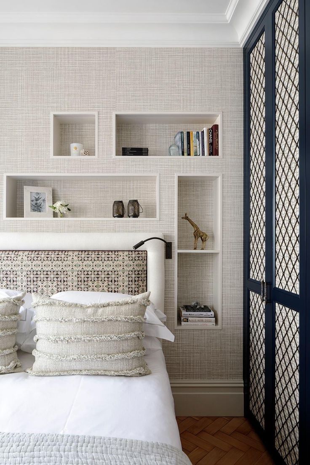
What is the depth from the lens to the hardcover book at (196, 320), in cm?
243.0
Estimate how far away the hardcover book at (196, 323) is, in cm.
243.2
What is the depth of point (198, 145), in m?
2.469
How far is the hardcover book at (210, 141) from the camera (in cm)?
246.1
